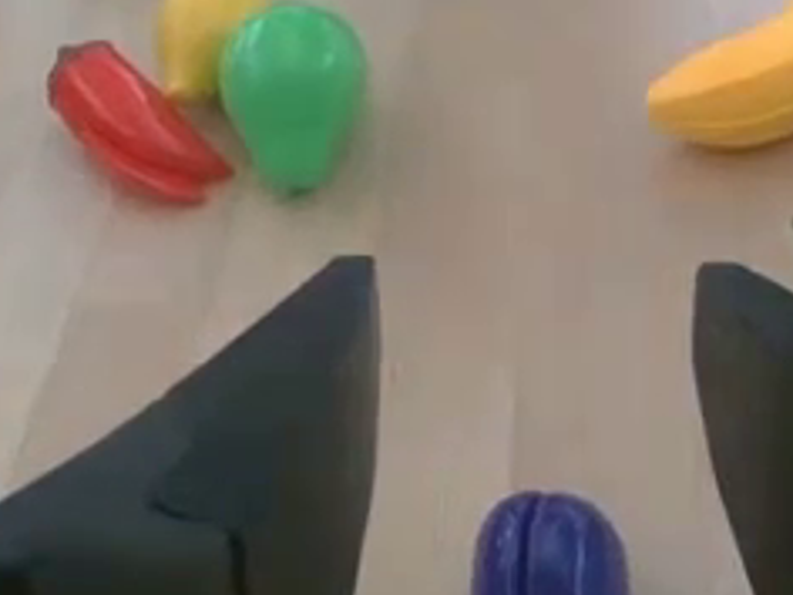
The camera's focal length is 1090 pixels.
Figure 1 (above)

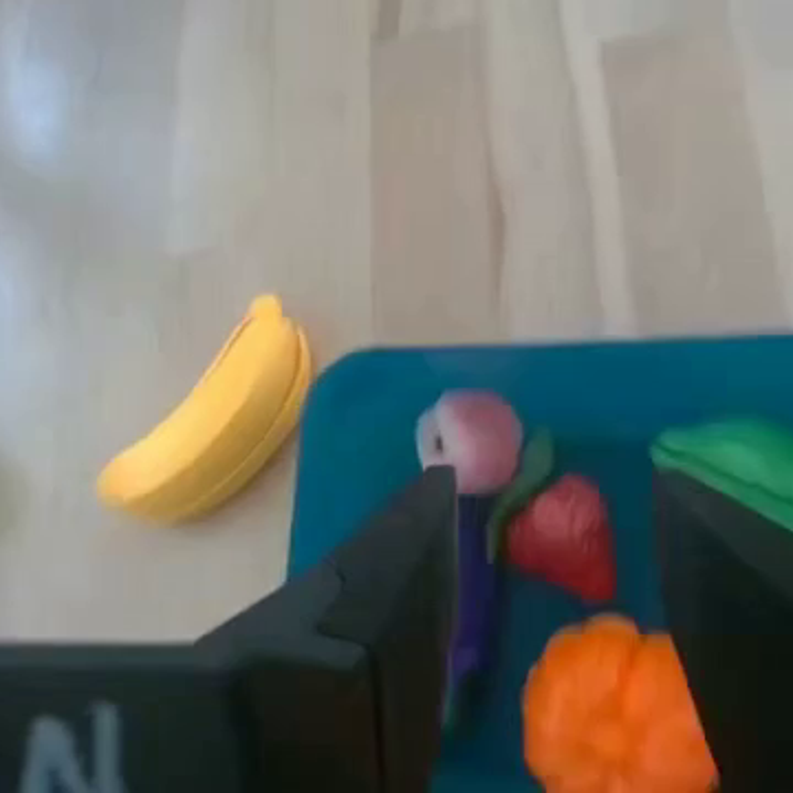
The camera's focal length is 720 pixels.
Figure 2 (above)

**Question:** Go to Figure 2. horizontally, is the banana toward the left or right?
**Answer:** left

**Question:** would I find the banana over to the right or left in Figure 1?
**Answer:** right

